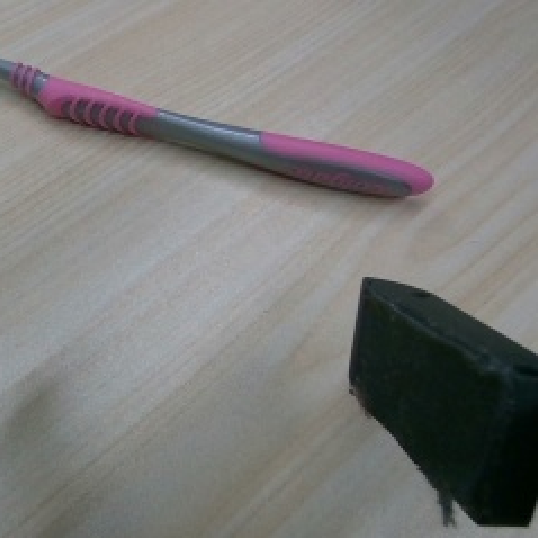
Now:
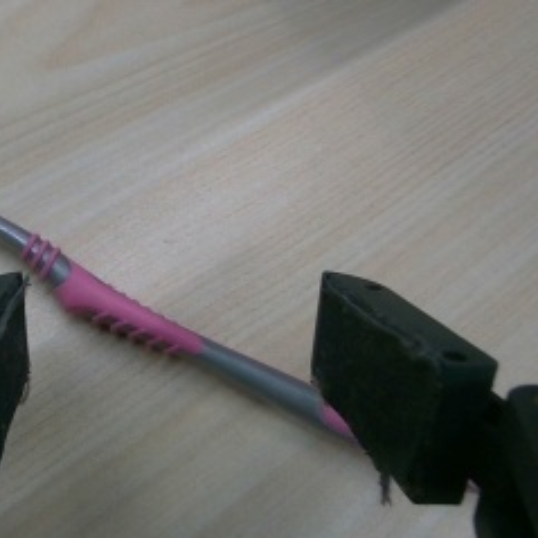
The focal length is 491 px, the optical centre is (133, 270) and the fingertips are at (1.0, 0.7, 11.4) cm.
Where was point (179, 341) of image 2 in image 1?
[138, 111]
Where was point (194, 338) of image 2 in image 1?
[150, 108]
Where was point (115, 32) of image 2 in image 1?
out of view
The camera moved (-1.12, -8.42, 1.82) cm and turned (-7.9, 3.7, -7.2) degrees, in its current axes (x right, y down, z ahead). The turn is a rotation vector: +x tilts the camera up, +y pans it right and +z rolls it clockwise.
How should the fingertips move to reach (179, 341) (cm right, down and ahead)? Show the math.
Same point in image 1: (138, 111)
Lens distortion: small
With the camera's turn undone = (138, 111) rotated by (7.9, -3.7, 7.2) degrees = (131, 32)
Disparity in y = 32 - 341 = -309 px
Pixels from centre = 32 - 270 = -238 px
Depth = (focal length × move down - pixels from centre × move ahead) / disparity = (491 × (-8.42) - (-238) × 1.82) / (-309) = (-4134.22 - (-433.16)) / (-309) = -3701.06 / (-309) = 12.0 cm
Right of the camera = (x - centre x) × depth / focal length = (179 - 133) × 12.0 / 491 = 1.1 cm
Down from the camera = (y - centre y) × depth / focal length = (341 - 270) × 12.0 / 491 = 1.7 cm
Offset = (right, down, depth) - fingertips = (1.1, 1.7, 12.0) - (1.0, 0.7, 11.4) = (0.1, 1.0, 0.6) cm
Would closing now pinch that exact spot? maybe
